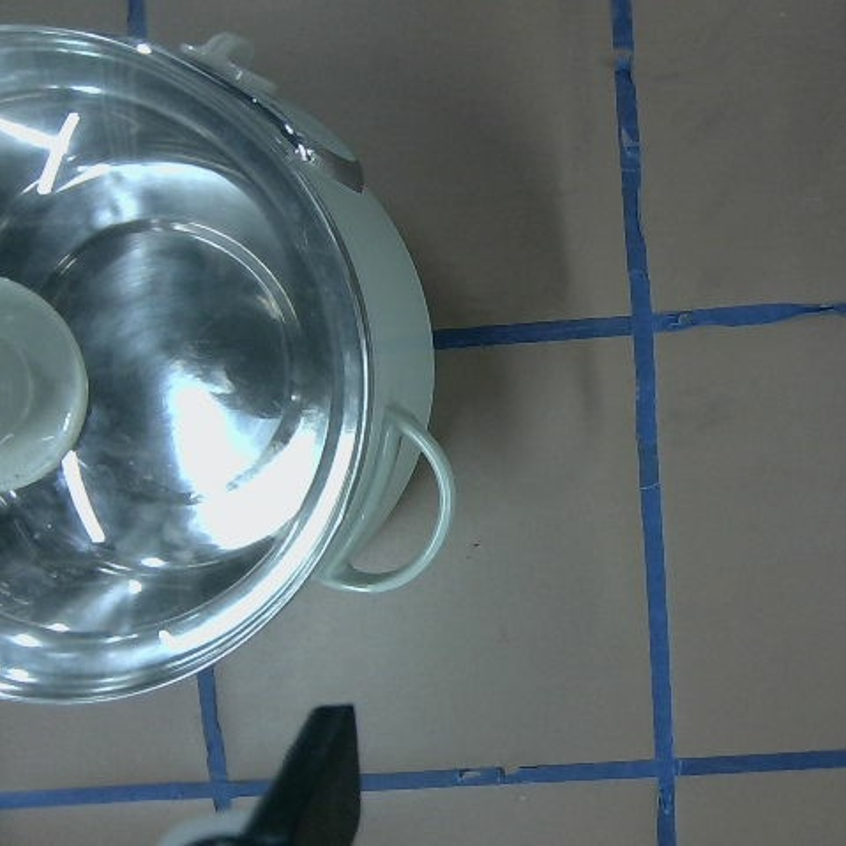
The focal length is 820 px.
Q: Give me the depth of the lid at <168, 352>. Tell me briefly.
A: 0.376 meters from the camera.
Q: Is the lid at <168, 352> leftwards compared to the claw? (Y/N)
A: Y.
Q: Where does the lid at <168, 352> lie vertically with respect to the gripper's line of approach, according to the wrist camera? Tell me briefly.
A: Just 0.071 meters up.
